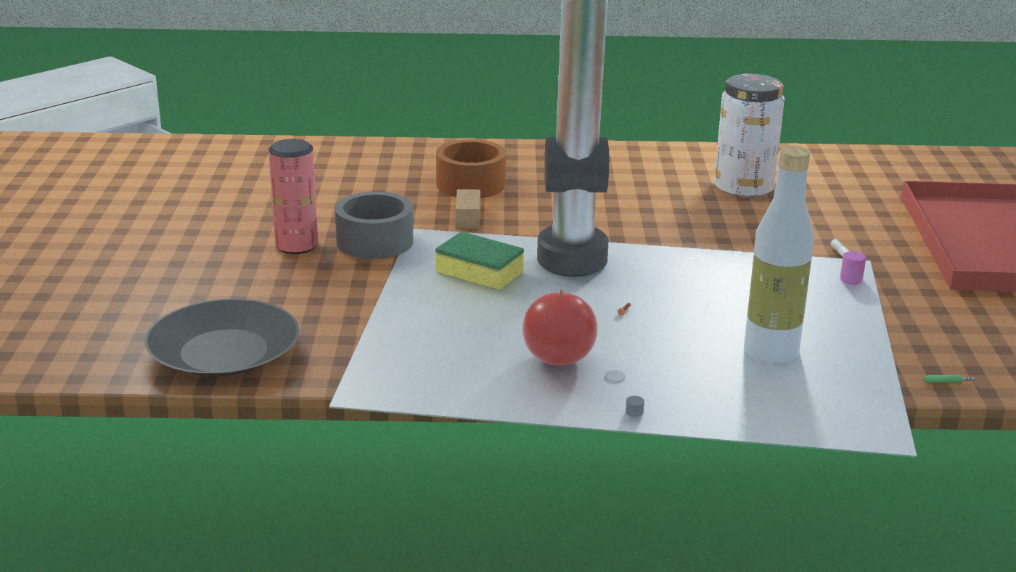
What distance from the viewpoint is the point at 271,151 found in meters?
1.633

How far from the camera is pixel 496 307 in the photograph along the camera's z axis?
1.568m

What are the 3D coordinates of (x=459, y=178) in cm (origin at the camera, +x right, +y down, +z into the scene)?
(-6.6, -14.3, 183.5)

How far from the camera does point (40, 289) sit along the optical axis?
1593mm

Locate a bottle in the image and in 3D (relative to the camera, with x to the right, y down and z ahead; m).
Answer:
(781,266), at (0.282, -0.021, 1.414)

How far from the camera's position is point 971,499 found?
7.718ft

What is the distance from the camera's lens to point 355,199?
1720 mm

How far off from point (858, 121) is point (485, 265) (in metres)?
2.658

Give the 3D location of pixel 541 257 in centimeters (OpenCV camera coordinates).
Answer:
(4.1, -3.4, 164.9)

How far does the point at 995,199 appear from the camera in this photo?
186.4cm

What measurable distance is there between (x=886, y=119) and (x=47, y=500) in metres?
2.682

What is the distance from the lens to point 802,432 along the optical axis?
1.346 metres

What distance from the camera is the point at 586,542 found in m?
2.231

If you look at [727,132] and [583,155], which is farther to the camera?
[727,132]

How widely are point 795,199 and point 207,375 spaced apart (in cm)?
63.2

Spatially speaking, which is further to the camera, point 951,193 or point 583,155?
point 951,193

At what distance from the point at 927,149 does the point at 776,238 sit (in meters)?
0.735

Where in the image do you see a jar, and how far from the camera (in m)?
(749, 135), 1.815 m

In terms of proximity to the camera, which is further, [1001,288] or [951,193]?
[951,193]
